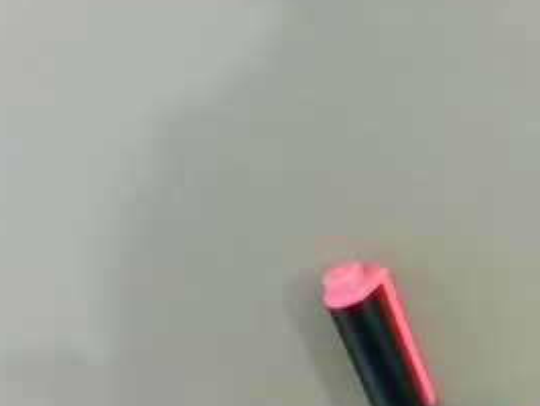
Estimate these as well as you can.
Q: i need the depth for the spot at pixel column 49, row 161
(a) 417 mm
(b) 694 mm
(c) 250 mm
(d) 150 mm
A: (d)
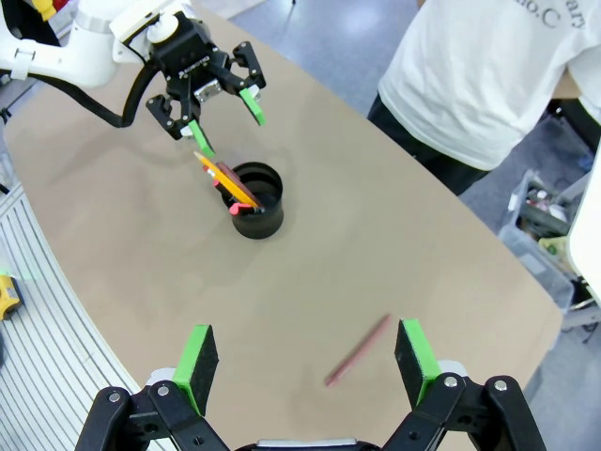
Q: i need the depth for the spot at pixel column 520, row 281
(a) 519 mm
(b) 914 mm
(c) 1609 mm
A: (a)
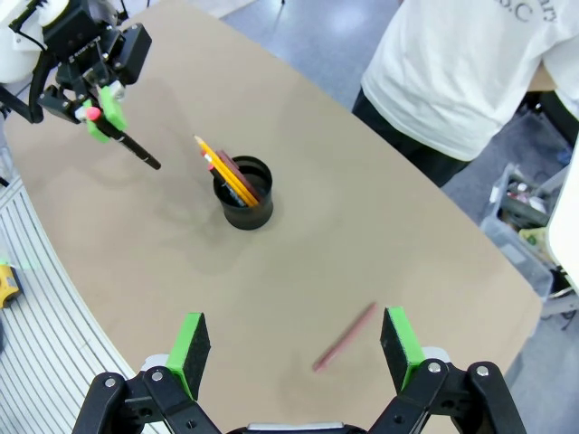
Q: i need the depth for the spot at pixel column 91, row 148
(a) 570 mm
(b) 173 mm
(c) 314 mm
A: (a)
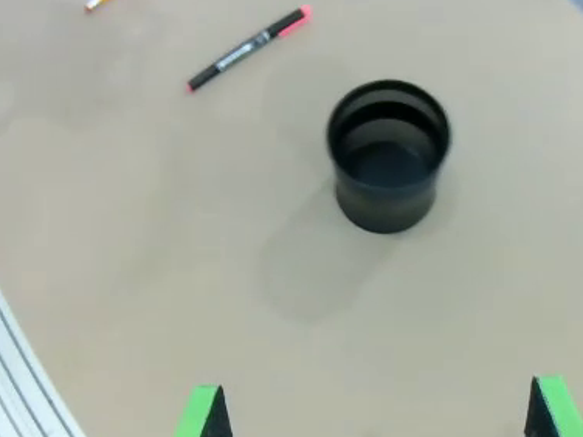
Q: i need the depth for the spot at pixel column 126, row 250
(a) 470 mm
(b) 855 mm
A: (a)
